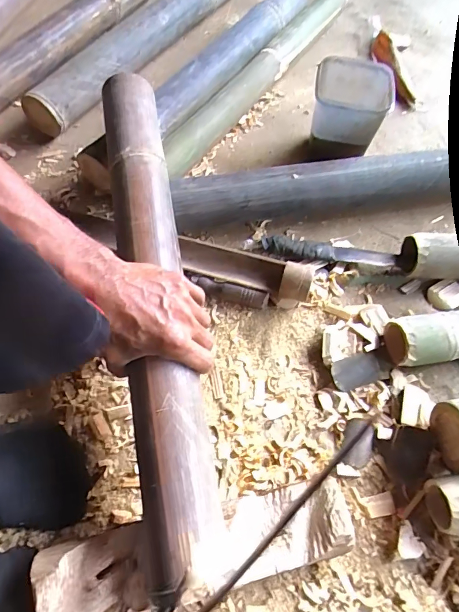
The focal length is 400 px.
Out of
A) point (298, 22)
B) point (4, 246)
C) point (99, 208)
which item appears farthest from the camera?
point (298, 22)

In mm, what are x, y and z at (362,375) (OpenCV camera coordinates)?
(162, 84, 491)

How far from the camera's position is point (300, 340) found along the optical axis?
20.96 inches

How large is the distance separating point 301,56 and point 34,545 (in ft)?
2.730

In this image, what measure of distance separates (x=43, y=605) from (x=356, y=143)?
66.2 centimetres

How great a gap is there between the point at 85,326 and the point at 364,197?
44.4 centimetres

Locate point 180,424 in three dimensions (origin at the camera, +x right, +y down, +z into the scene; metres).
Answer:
(-0.045, 0.108, 0.369)

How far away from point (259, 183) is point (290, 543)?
434 millimetres

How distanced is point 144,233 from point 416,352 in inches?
13.43

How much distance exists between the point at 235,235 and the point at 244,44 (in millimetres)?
344

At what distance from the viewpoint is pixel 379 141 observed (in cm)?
67.7

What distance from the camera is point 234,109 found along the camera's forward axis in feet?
2.154

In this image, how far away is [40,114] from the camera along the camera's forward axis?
0.658 meters

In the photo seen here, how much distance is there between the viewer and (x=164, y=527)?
0.340 metres

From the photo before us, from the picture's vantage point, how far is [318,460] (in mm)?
462

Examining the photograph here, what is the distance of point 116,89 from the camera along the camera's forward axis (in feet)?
1.714

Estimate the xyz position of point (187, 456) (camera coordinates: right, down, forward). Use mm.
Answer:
(-37, 133, 357)

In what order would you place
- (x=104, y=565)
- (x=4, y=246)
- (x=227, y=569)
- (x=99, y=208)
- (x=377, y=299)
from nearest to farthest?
1. (x=4, y=246)
2. (x=227, y=569)
3. (x=104, y=565)
4. (x=377, y=299)
5. (x=99, y=208)

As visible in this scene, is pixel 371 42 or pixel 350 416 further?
pixel 371 42

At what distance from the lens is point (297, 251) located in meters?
0.574

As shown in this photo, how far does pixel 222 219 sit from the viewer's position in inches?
22.83

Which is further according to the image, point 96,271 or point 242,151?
point 242,151

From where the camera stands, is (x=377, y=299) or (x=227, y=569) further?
(x=377, y=299)
